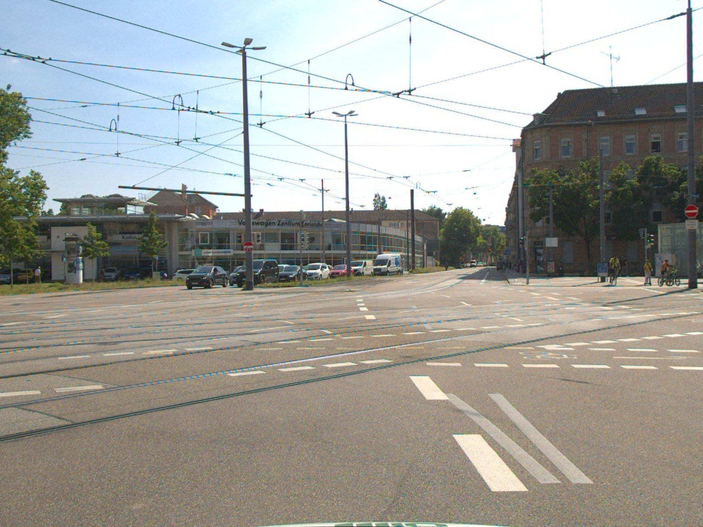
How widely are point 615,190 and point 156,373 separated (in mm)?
73254

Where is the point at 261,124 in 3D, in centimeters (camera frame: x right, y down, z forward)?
(-273, -401, 2143)

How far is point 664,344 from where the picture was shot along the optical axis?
1242cm

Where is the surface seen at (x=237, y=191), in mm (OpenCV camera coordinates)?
(-6636, -3984, 41169)

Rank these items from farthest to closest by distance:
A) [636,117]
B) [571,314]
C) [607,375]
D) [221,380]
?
[636,117], [571,314], [607,375], [221,380]

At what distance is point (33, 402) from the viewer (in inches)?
300

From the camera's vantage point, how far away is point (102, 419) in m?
6.80

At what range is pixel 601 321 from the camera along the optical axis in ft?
54.4

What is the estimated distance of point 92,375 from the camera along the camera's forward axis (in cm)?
963

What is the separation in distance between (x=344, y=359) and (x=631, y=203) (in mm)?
66393

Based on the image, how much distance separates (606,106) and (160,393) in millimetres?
77859

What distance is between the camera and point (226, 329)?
53.8 ft

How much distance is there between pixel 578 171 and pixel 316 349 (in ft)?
230

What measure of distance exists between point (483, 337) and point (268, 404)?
22.4ft

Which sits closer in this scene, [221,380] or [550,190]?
[221,380]

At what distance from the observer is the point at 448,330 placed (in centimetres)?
1503

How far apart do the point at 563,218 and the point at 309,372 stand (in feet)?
214

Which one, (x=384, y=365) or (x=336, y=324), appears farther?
(x=336, y=324)

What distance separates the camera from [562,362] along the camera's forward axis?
10.3 metres

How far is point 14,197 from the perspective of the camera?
202ft

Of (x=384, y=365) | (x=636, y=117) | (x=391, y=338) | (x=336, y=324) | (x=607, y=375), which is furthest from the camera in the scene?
(x=636, y=117)

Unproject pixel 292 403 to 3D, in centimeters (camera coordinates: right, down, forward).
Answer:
(-61, 139, 739)
